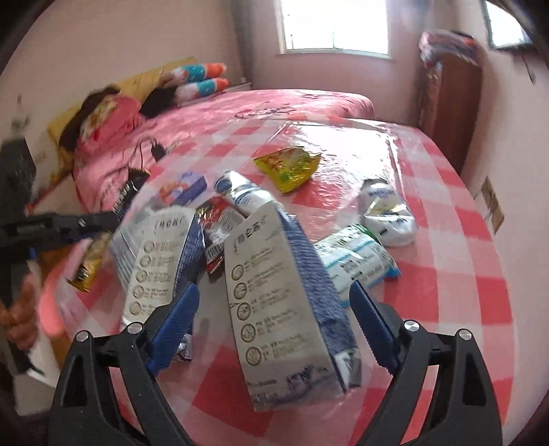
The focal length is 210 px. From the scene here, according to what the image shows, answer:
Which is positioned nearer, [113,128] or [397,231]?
[397,231]

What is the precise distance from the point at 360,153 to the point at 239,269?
299mm

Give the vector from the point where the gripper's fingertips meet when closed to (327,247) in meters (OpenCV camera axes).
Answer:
(0.040, -0.021, 0.036)

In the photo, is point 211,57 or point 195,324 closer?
point 195,324

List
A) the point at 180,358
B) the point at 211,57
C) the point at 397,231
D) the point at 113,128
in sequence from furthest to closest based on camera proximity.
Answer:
the point at 211,57 > the point at 113,128 > the point at 397,231 > the point at 180,358

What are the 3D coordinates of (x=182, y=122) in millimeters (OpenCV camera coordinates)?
(-583, -643, 1095)

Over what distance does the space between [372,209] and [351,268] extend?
9.3 cm

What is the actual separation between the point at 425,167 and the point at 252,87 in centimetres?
311.1

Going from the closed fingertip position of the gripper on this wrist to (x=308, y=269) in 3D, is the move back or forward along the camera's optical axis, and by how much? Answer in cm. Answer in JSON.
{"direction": "back", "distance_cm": 2.0}

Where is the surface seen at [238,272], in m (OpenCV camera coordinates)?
(-0.025, 0.029, 0.133)

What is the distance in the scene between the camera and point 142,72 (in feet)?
4.880

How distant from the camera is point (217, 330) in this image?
147 millimetres

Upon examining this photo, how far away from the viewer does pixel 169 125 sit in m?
1.157

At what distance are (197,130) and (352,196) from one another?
90.4 cm

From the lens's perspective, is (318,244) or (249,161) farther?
(249,161)

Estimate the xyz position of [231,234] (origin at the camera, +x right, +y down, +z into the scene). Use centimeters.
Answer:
(-3.5, 0.6, 15.9)

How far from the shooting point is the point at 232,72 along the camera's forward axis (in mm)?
2400

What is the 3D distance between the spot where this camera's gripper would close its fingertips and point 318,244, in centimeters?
5.8

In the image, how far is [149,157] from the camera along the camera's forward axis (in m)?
0.761

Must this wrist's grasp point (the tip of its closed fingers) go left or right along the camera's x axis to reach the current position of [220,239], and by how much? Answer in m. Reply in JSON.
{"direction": "left", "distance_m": 0.049}

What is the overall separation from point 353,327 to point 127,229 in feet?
0.844

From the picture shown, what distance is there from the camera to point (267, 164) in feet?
0.987

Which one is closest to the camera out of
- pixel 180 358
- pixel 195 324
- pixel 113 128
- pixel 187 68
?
pixel 180 358

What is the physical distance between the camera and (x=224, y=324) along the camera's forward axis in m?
0.150

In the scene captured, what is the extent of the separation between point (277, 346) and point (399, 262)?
0.141m

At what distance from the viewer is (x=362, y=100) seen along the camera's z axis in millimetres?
1186

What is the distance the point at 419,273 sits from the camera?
158 mm
